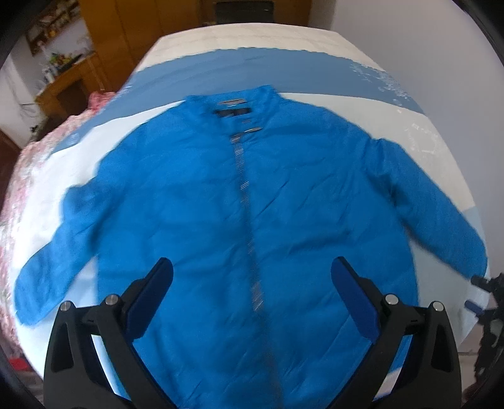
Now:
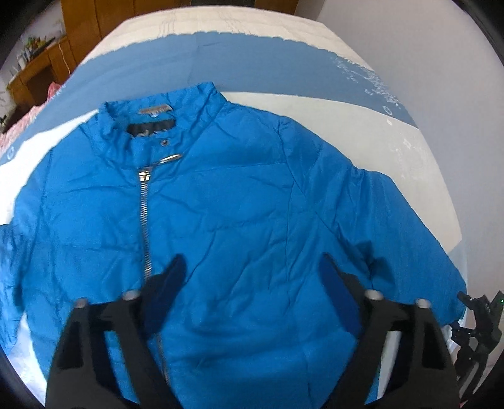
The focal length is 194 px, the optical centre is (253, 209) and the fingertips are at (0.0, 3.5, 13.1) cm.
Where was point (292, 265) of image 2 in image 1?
[340, 190]
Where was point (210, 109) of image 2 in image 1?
[273, 101]
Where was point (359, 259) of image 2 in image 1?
[383, 187]
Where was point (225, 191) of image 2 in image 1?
[292, 148]
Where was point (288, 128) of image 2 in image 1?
[325, 113]
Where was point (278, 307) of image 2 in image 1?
[336, 215]
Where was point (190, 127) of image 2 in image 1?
[263, 112]
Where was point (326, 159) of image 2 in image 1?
[353, 132]
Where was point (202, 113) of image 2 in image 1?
[270, 104]
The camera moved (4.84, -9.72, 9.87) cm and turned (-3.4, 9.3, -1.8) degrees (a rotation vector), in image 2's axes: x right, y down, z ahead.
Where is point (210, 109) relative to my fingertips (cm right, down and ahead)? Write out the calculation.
Same point in image 1: (273, 101)
Lens distortion: too large to triangulate
Depth ≈ 22.8 cm
Right of the camera ≈ -5.7 cm
Down from the camera ≈ -13.4 cm
From the fingertips = (right, down, depth) - fingertips = (-5.7, -13.4, 22.8) - (0.0, 3.5, 13.1) = (-5.7, -16.9, 9.7) cm
Between the fingers? no
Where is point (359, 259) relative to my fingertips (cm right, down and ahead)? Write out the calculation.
Same point in image 1: (383, 187)
Lens distortion: too large to triangulate
Depth ≈ 19.2 cm
Right of the camera ≈ 12.1 cm
Down from the camera ≈ 5.7 cm
From the fingertips = (right, down, depth) - fingertips = (12.1, 5.7, 19.2) - (0.0, 3.5, 13.1) = (12.1, 2.2, 6.1) cm
Between the fingers? no
